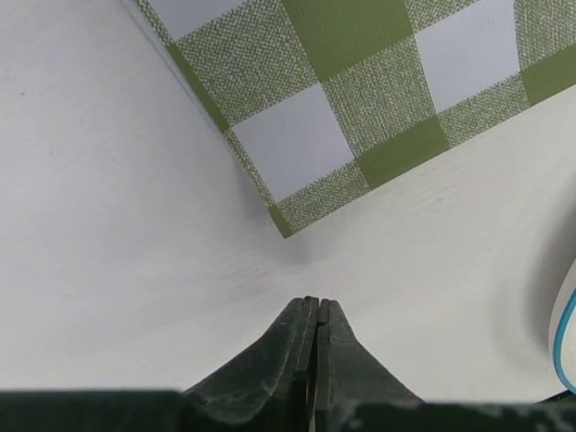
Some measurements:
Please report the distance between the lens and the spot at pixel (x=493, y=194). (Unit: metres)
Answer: 0.156 m.
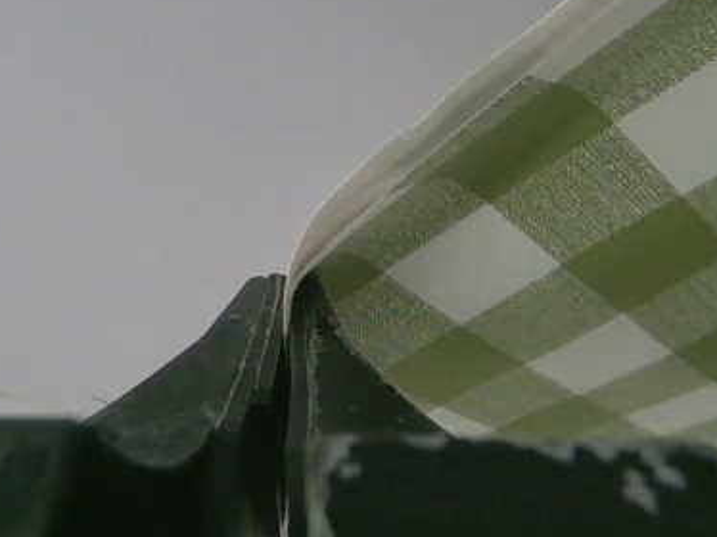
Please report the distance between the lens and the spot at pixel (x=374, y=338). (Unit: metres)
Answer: 0.156 m.
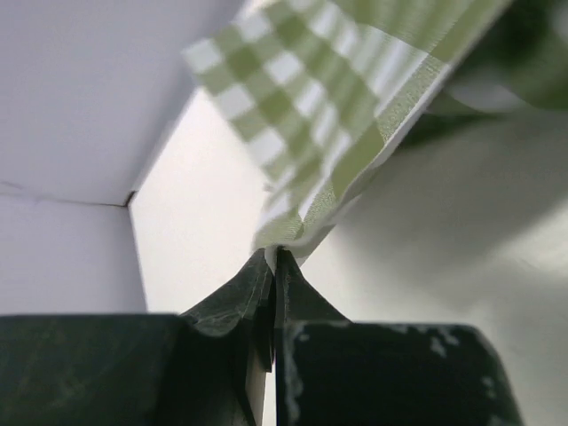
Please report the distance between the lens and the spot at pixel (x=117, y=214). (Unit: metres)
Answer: 0.604 m.
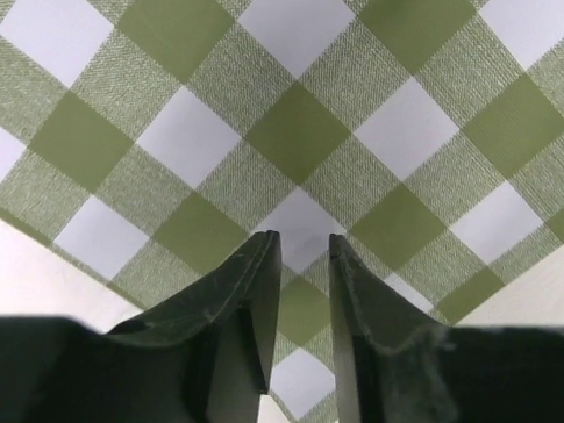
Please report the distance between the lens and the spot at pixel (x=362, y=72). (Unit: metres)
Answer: 0.134 m.
